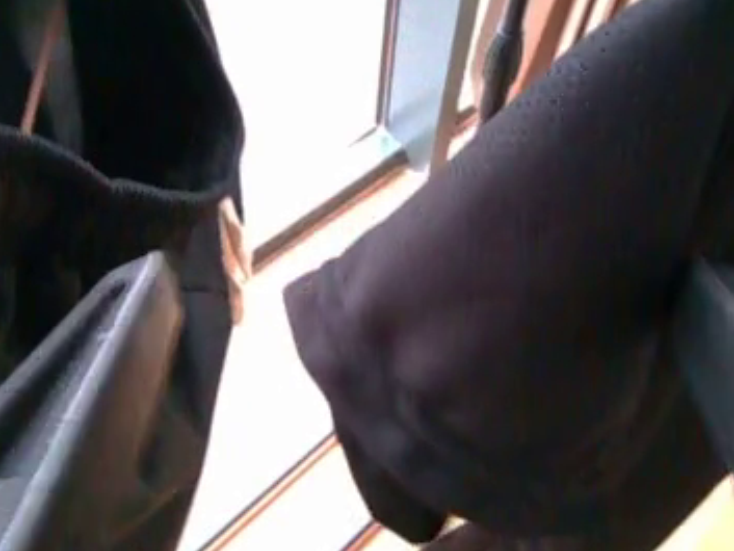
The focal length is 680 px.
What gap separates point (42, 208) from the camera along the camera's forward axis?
19.3 cm

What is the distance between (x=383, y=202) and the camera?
4.945ft

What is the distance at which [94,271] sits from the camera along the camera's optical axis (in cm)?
21.3

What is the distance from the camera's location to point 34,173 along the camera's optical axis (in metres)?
0.185

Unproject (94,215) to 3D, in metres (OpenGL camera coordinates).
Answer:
(-0.082, 0.018, -0.207)

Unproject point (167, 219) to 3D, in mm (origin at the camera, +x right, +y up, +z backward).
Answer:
(-67, 19, -231)

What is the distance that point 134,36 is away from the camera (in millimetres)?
321

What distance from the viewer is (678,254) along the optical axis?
94 millimetres

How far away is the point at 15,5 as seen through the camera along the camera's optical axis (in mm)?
273

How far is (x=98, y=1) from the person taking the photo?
12.20 inches

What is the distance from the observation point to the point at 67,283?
21.1cm

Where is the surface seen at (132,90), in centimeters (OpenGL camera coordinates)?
(-11.3, 8.9, -33.1)
